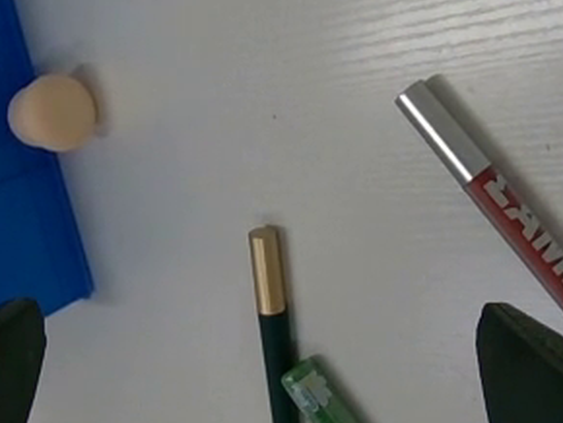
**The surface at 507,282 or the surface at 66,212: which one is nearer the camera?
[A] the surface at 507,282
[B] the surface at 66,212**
A

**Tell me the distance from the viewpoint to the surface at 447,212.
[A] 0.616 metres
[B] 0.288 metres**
B

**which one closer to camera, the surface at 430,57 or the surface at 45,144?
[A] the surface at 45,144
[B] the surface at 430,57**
B

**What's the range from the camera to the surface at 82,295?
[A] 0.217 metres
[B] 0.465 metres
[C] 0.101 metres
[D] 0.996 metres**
B

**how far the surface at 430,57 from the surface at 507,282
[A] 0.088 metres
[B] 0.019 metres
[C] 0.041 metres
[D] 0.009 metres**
A

